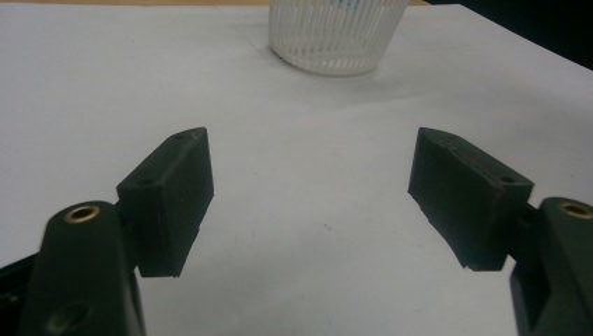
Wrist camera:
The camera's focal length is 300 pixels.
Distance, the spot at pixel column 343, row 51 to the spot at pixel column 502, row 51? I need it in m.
0.361

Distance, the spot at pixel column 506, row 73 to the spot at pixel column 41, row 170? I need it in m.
0.510

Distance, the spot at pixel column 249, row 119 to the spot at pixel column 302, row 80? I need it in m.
0.084

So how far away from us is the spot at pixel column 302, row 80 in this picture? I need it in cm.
28.4

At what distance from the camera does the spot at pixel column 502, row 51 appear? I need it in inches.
18.9

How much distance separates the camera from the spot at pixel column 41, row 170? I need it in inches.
6.3

